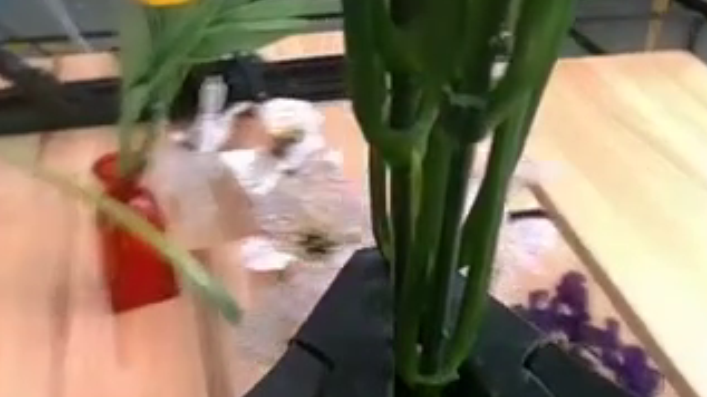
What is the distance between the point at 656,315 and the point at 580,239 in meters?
0.058

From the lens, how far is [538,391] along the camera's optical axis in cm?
6.5

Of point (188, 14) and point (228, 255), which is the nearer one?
point (188, 14)

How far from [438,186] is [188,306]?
488mm

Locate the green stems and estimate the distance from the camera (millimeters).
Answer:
(442, 85), 67 millimeters

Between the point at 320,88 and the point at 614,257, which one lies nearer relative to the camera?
the point at 614,257

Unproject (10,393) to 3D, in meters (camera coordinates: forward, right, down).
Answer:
(0.467, -0.221, 0.125)

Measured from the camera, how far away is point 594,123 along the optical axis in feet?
1.547

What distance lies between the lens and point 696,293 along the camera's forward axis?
34.2cm

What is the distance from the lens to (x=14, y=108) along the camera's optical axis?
2.434ft

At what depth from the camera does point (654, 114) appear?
485 millimetres

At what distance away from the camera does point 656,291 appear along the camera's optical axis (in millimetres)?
343

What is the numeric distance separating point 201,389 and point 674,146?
33.8cm

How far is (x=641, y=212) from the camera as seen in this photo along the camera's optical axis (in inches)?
15.50

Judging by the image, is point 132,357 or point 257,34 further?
point 132,357

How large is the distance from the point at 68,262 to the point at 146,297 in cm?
8.6

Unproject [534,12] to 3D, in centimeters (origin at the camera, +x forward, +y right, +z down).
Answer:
(6.4, 1.6, -1.7)

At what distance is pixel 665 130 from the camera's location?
46.9 cm
